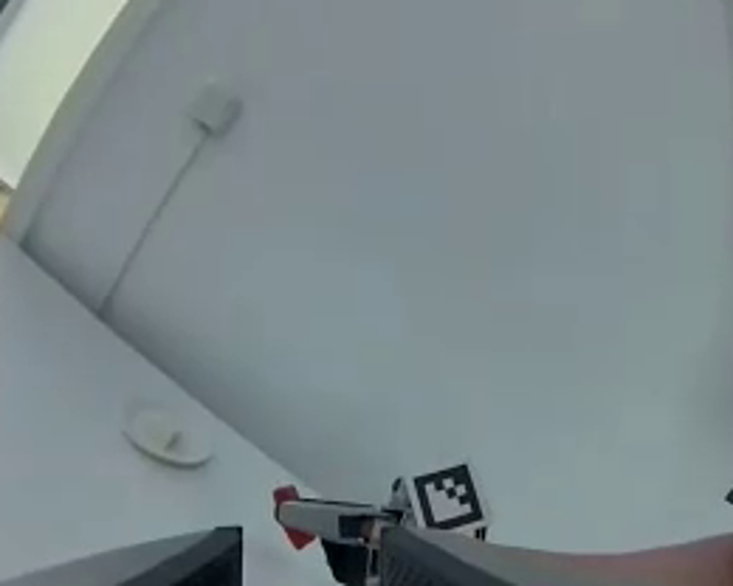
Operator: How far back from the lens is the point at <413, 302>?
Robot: 899 mm
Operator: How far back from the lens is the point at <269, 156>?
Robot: 889 mm
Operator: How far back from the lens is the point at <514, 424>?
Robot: 886 mm
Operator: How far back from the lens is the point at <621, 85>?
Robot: 893 mm
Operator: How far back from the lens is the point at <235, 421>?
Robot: 870 mm
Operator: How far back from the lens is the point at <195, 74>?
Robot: 907 mm
